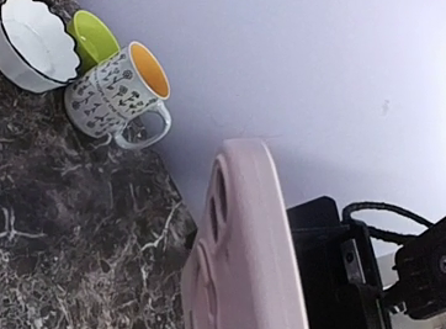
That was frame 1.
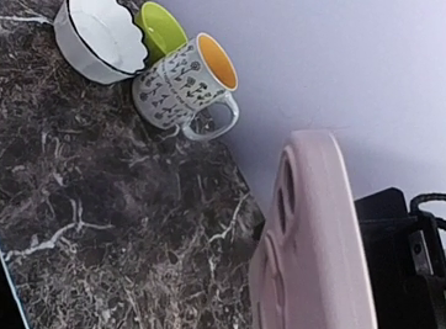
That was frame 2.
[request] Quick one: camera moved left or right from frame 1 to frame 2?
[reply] left
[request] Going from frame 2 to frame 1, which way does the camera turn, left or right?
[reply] right
